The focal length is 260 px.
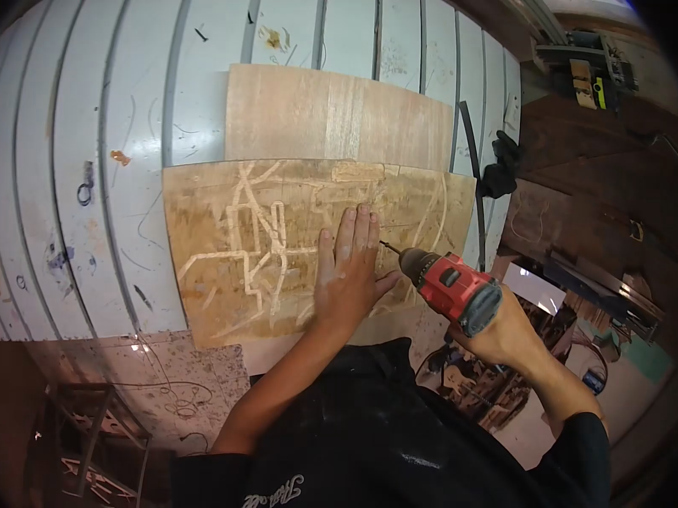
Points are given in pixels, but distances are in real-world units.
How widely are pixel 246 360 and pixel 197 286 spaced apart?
0.600 ft

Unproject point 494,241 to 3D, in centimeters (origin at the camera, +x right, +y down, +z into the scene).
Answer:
(45.8, -4.2, 66.9)

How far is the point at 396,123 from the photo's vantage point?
1.147 ft

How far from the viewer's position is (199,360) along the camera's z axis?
4.225 ft

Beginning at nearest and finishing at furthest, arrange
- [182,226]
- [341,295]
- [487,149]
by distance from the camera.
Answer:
[182,226]
[341,295]
[487,149]

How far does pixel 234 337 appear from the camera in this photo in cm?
35.0

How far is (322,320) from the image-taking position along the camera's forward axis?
370 mm

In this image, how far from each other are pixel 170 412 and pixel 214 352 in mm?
714

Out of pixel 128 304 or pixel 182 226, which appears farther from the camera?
pixel 128 304

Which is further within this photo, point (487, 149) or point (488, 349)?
point (487, 149)

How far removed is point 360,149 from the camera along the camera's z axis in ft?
1.128

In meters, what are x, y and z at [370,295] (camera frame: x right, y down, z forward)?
(0.047, 0.061, 0.384)

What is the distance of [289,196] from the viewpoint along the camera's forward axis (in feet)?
1.016

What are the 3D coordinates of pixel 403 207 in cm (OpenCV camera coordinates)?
(10.0, -7.2, 39.1)

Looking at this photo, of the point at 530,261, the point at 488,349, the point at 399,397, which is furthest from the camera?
the point at 530,261

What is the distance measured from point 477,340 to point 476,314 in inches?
1.92

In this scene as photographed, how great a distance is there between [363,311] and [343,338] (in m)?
0.050

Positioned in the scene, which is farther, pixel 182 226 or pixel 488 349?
pixel 182 226

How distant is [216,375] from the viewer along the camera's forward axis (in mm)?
1365

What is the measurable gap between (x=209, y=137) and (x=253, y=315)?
10.20 inches

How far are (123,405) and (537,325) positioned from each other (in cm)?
344.3

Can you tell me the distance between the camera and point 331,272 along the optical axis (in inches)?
13.94

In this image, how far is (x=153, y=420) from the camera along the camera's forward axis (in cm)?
124.9
